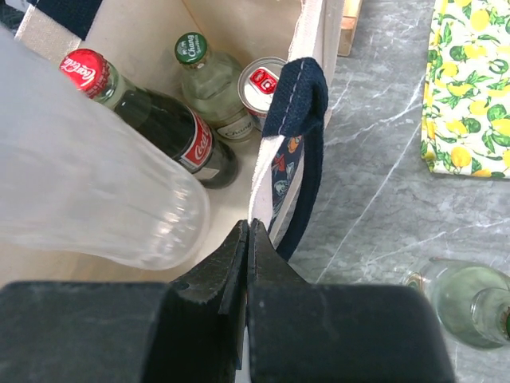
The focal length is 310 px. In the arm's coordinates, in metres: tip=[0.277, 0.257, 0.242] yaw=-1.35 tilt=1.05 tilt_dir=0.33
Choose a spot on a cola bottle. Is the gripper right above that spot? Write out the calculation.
Cola bottle: at (171, 132)
Spot straight below the gripper: (296, 236)
Offset right in the image ≈ -0.078 m
Offset up in the image ≈ 0.075 m
Image right, in the arm's axes = (cos(yaw), sin(yaw)) = (cos(-1.35), sin(-1.35)) = (0.219, -0.976)
Image up, in the arm's axes = (-sin(yaw), cos(yaw)) = (0.976, 0.219)
Move = offset right × image right + offset up × image up = -0.078 × (0.219, -0.976) + 0.075 × (0.976, 0.219) = (0.056, 0.093) m
New position = tip + move = (0.277, 0.257) + (0.056, 0.093) = (0.333, 0.350) m
Distance to move = √(0.056² + 0.093²) = 0.109 m
Lined up (within 0.02 m)? 0.109 ≥ 0.02, so no
